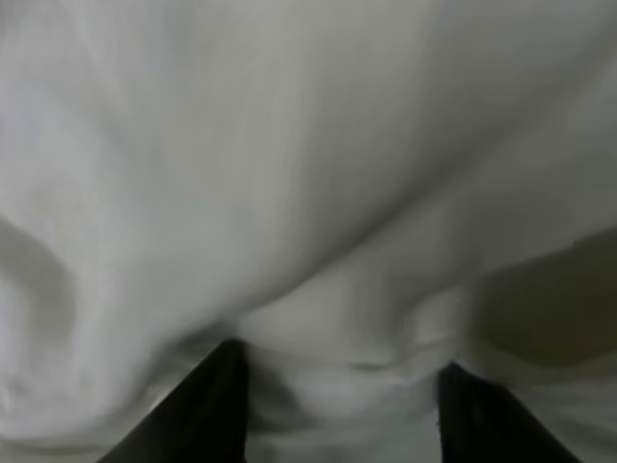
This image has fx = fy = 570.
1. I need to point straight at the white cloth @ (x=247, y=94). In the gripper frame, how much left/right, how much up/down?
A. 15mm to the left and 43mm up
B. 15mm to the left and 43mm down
A
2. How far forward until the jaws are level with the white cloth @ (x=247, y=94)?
15mm
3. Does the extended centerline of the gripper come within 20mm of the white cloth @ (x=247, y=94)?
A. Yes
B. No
B
